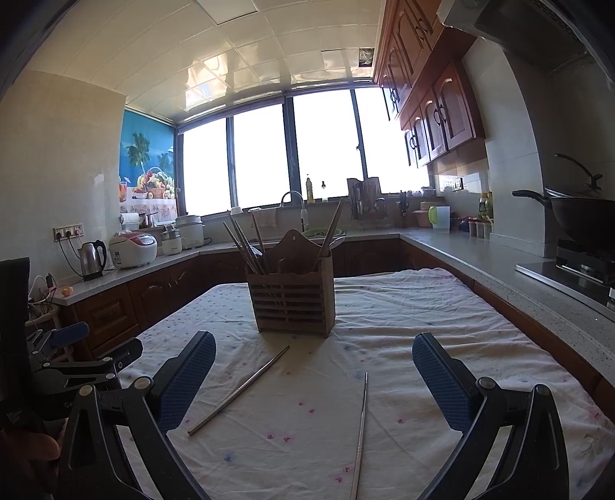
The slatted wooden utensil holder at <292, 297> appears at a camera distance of 1.3 ft.
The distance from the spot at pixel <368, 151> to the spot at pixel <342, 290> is 6.0 ft.
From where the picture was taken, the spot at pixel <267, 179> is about 7.3 ft away.
